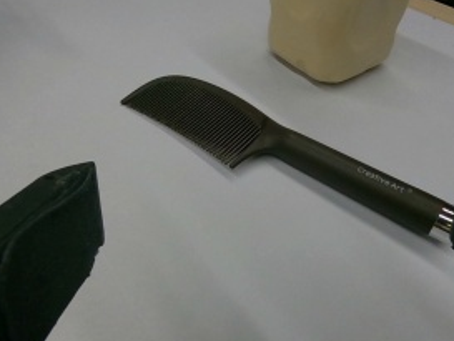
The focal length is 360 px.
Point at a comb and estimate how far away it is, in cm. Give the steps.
Location: (285, 142)
Endpoints: (141, 84), (429, 231)
Size in pixels = sqrt((429 - 141)**2 + (231 - 84)**2) = 323 px
Real size ~ 20.8 cm
Distance from the camera = focal length * real size / size in pixels = 360 * 20.8 / 323 = 23.2 cm
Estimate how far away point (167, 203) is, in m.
0.20
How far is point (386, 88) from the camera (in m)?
0.28
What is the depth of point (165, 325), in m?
0.15
